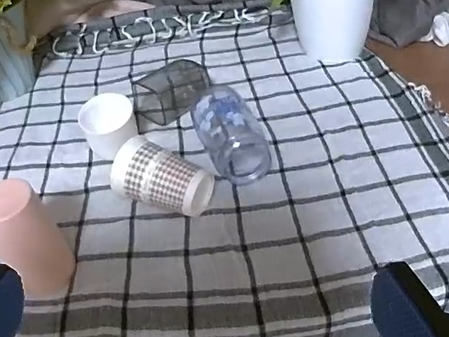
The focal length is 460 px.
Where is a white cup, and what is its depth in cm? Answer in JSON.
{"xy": [108, 116], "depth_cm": 54.4}
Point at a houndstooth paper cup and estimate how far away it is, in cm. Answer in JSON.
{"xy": [146, 173], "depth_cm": 46.4}
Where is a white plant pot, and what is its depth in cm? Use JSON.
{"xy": [332, 4], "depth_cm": 62.3}
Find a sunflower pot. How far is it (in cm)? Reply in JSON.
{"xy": [1, 66], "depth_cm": 69.6}
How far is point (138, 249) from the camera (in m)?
0.45
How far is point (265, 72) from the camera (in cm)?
69.4
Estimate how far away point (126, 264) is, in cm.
44.0
